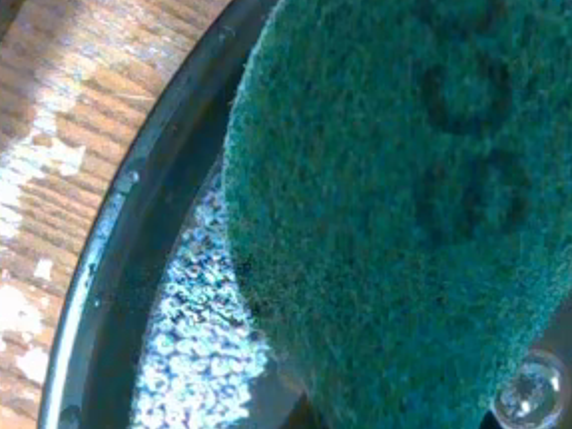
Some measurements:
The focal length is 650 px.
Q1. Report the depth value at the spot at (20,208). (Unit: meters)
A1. The spot at (20,208) sits about 0.158 m away.

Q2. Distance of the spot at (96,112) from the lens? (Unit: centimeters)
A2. Maybe 15.6 cm.

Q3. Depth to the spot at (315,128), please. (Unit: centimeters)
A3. 7.1 cm, roughly.

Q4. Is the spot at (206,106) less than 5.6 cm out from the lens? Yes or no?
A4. no

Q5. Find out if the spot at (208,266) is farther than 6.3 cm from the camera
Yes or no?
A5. yes

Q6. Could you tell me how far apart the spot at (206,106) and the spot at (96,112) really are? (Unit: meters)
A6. Looks like 0.031 m.

